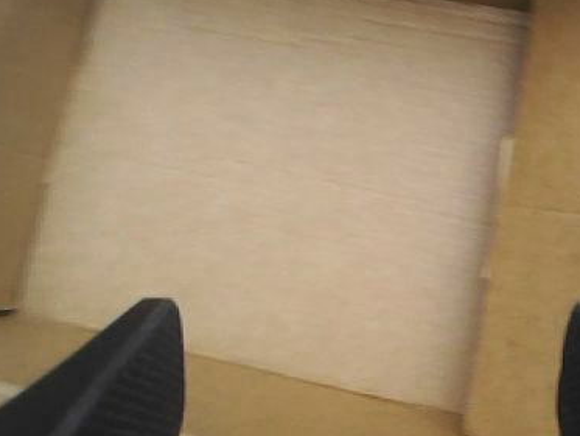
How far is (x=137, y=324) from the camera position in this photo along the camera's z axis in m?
0.110

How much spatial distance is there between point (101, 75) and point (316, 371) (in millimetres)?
171

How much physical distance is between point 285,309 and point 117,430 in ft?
0.816

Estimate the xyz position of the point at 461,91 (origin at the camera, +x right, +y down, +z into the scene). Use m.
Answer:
(0.077, -0.057, 0.338)

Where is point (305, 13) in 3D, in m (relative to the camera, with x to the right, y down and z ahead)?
(0.007, -0.096, 0.356)

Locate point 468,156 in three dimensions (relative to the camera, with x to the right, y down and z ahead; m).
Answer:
(0.080, -0.027, 0.336)

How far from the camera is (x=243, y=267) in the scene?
0.351m

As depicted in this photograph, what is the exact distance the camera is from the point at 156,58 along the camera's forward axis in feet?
1.209

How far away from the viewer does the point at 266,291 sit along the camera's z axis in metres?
0.349

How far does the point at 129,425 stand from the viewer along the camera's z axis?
0.338 ft

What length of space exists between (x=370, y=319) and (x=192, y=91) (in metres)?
0.134

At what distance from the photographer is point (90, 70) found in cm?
37.5

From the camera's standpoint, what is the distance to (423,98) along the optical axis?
0.342 metres

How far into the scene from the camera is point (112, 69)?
373 mm

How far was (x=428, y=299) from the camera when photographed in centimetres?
33.5

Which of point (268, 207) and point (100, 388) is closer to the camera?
point (100, 388)

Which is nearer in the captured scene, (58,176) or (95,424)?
(95,424)

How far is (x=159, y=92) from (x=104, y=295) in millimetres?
96

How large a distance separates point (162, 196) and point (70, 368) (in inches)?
10.46

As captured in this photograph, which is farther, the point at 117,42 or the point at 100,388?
the point at 117,42
